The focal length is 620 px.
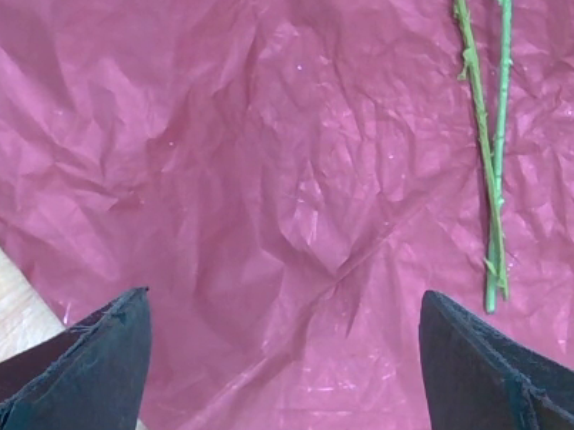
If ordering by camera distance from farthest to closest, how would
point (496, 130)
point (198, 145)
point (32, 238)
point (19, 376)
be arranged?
1. point (496, 130)
2. point (198, 145)
3. point (32, 238)
4. point (19, 376)

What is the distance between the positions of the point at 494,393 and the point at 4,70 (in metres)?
0.27

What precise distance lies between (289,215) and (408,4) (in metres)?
0.14

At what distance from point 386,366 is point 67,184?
188 mm

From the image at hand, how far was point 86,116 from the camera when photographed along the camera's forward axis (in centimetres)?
30.7

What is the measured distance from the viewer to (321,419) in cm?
31.1

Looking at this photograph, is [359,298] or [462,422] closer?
[462,422]

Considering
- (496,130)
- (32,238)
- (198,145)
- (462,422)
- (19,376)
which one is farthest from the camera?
(496,130)

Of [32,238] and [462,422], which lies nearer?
[462,422]

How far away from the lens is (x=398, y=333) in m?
0.33

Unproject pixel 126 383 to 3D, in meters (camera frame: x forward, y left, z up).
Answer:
(0.124, 0.033, -0.034)

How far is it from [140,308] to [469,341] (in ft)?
0.23

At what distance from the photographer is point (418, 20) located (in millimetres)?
355

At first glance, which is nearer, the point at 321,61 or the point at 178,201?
the point at 178,201

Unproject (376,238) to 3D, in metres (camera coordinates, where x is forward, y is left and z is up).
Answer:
(0.333, -0.048, -0.013)

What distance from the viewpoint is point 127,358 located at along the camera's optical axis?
0.13 m

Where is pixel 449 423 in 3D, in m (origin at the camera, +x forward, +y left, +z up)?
(0.120, -0.032, -0.041)

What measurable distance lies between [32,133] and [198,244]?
9.7 centimetres

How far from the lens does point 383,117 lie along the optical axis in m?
0.34

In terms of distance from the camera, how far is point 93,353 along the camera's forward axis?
0.10 m

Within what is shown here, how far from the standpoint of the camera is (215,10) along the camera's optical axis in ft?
1.08

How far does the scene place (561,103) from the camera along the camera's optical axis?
36.4cm

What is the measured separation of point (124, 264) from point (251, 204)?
0.232 feet
